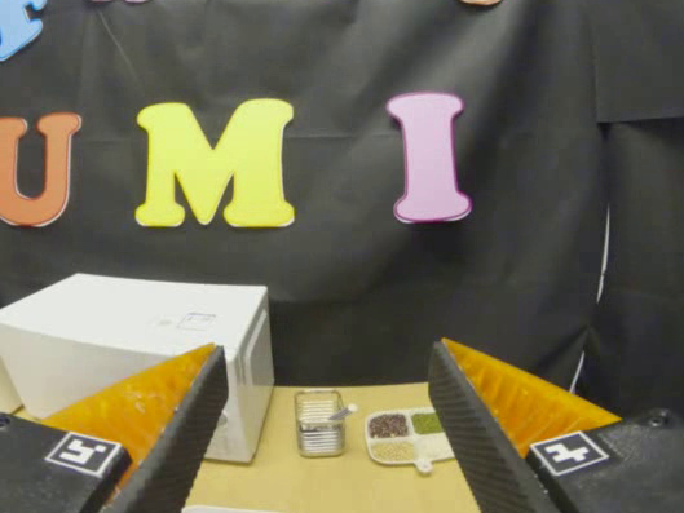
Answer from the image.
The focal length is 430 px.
range to the surface at (411, 465) = 568 millimeters
range to the surface at (21, 171) = 685 millimeters
range to the surface at (546, 335) = 928 millimeters
range to the surface at (225, 17) = 707 millimeters
range to the surface at (413, 204) = 834 millimeters
range to the surface at (51, 319) = 507 millimeters
the surface at (352, 22) z-depth = 728 millimeters
line length the surface at (411, 465) to the surface at (21, 171) = 992 millimeters
